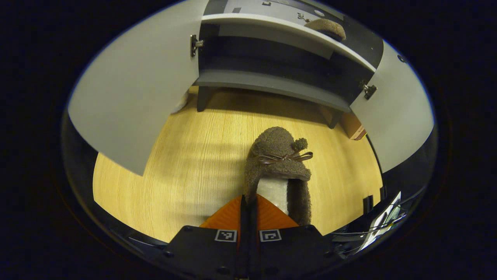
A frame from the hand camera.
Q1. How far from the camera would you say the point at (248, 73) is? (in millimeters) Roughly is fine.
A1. 262 millimeters

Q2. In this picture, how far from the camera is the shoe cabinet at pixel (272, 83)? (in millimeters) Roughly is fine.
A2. 253 millimeters

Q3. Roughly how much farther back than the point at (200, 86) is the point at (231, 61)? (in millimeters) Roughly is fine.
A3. 67 millimeters

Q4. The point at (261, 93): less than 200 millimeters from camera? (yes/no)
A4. No

